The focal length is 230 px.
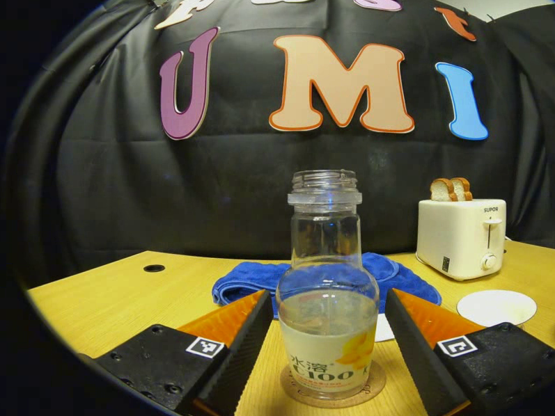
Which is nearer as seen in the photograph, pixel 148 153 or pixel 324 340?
pixel 324 340

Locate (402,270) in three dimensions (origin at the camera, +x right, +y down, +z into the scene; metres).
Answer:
(0.236, 0.145, 0.370)

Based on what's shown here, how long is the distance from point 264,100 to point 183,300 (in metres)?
0.50

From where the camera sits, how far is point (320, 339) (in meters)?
0.10

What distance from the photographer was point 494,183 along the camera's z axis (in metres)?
0.43

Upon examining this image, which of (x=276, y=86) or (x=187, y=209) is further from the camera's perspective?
(x=187, y=209)

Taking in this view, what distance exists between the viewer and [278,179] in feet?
1.65

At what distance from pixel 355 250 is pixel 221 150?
1.559 ft

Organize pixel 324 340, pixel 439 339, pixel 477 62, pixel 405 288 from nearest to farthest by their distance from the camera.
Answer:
pixel 439 339
pixel 324 340
pixel 405 288
pixel 477 62

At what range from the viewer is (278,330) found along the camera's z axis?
25.8 centimetres

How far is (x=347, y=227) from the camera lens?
108mm

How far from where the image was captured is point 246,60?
46.5 cm

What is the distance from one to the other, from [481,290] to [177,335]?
16.31 inches

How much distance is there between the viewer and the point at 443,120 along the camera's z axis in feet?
1.40

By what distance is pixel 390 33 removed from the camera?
405 mm

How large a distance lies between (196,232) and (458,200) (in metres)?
0.63

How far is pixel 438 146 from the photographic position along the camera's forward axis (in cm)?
44.1

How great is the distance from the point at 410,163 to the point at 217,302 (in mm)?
524

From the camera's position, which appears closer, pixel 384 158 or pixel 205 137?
pixel 384 158

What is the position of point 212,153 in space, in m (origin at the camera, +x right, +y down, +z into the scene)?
(-0.164, -0.147, 0.517)

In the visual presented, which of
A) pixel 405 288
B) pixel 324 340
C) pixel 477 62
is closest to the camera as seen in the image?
pixel 324 340

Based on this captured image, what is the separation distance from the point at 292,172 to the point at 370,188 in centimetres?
18.3

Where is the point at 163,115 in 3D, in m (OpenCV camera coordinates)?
(-0.331, -0.273, 0.511)
